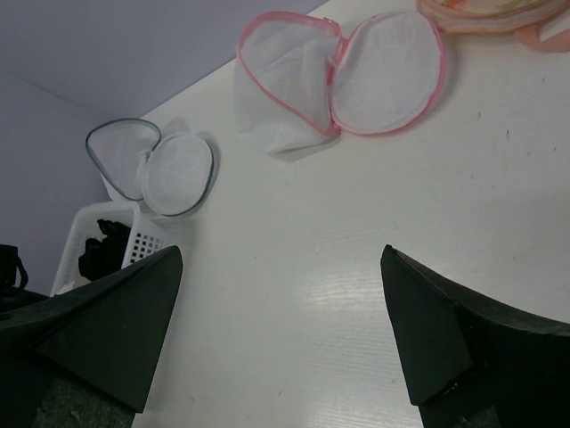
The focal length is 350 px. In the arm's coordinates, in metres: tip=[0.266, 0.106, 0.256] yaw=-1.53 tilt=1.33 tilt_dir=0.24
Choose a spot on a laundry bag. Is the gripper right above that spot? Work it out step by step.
Laundry bag: pixel (309, 84)
Spot straight below the gripper: (453, 309)
Error right in the picture ≈ -0.124 m
Error up in the picture ≈ 0.297 m
Picture right, in the arm's axes = (cos(yaw), sin(yaw)) = (cos(-1.53), sin(-1.53)) = (0.041, -0.999)
Picture up, in the arm's axes = (-sin(yaw), cos(yaw)) = (0.999, 0.041)
Move = error right · picture right + error up · picture up = -0.124 · (0.041, -0.999) + 0.297 · (0.999, 0.041) = (0.292, 0.136) m
Target = tip + move = (0.266, 0.106) + (0.292, 0.136) = (0.558, 0.242) m
Length of the move = √(0.292² + 0.136²) = 0.322 m
Lined up (within 0.02 m)? 0.322 ≥ 0.02, so no
